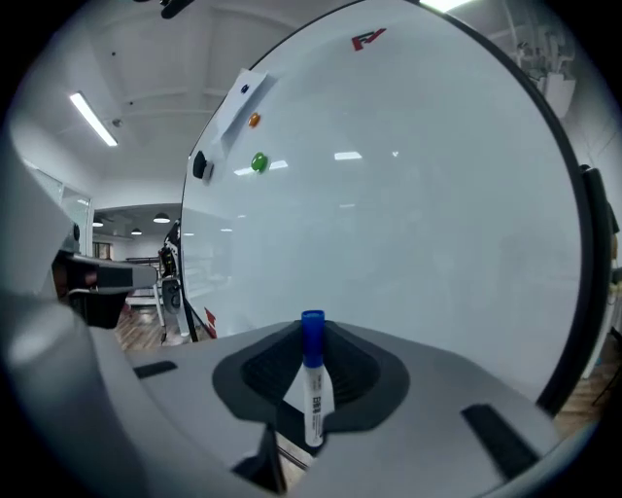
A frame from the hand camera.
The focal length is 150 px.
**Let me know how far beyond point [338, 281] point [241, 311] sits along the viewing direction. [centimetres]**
Close to 10.8 cm.

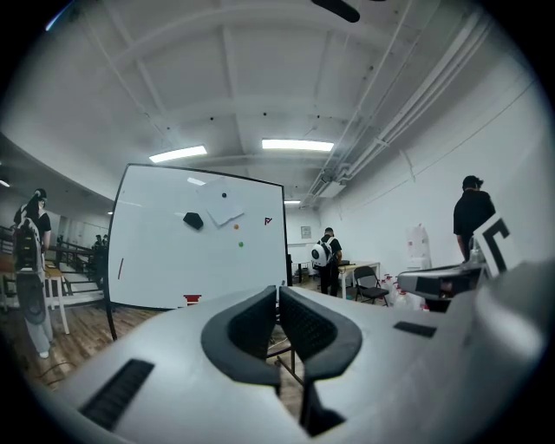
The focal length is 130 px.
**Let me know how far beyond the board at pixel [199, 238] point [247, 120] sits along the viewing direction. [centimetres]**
Close to 159.6 cm.

